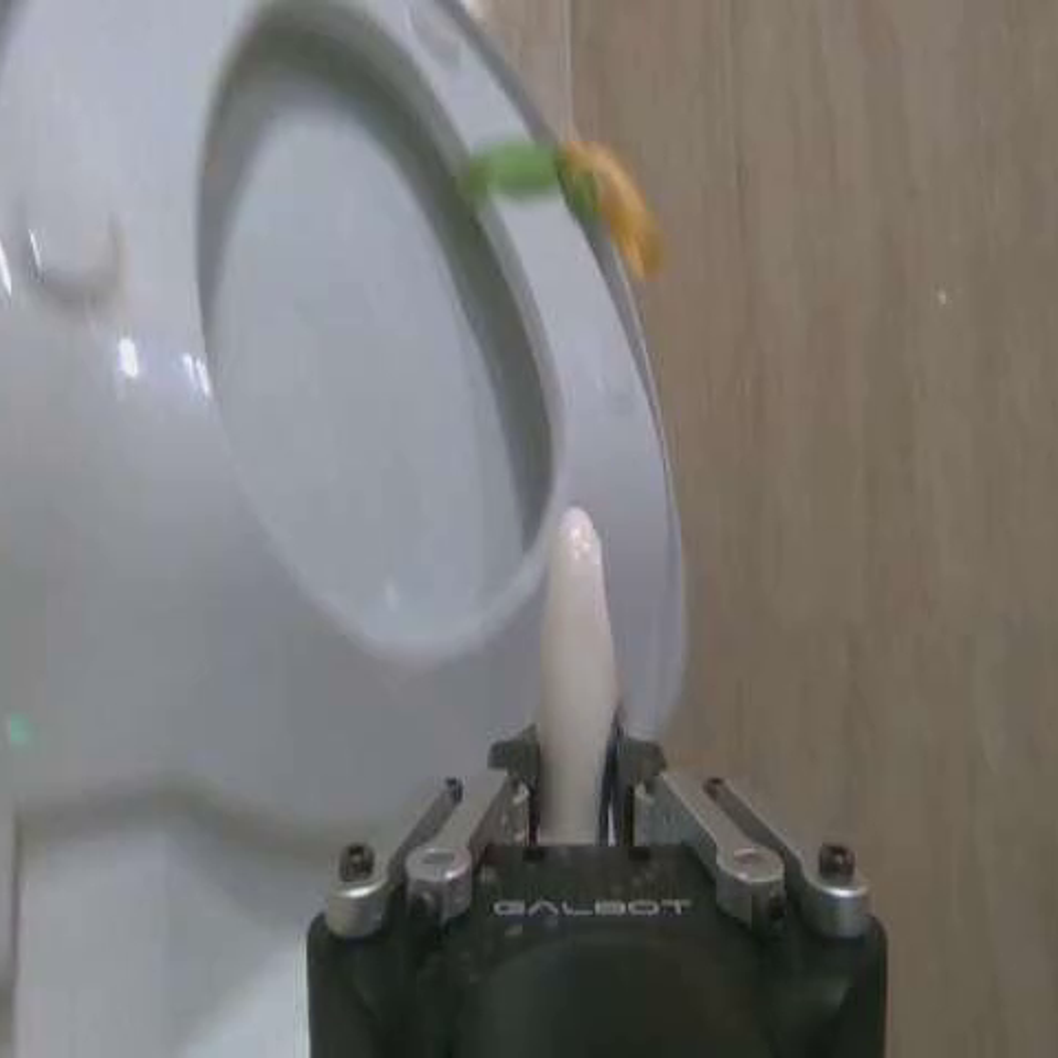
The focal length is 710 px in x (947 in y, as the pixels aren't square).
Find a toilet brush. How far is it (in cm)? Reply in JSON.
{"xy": [576, 660], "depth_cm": 19.1}
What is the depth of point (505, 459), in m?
0.462
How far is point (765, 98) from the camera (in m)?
0.750
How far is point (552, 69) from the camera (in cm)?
93.0
